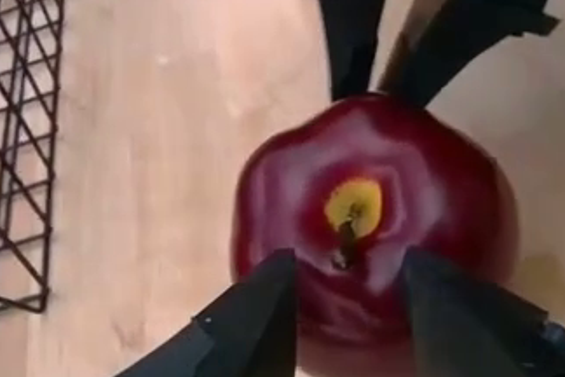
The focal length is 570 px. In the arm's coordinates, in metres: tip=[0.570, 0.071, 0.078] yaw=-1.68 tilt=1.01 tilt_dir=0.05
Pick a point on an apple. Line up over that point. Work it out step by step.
Apple: pixel (365, 185)
Going straight down, the gripper lands at: (361, 291)
Error right in the picture ≈ 0.003 m
Error up in the picture ≈ 0.020 m
Picture right, in the arm's axes = (cos(yaw), sin(yaw)) = (cos(-1.68), sin(-1.68)) = (-0.109, -0.994)
Picture up, in the arm's axes = (-sin(yaw), cos(yaw)) = (0.994, -0.109)
Move = error right * picture right + error up * picture up = 0.003 * (-0.109, -0.994) + 0.020 * (0.994, -0.109) = (0.020, -0.005) m
Target = tip + move = (0.570, 0.071) + (0.020, -0.005) = (0.590, 0.066) m
Length of the move = sqrt(0.020^2 + (-0.005)^2) = 0.021 m
Lined up before moving (within 0.02 m)? 0.021 >= 0.02, so no
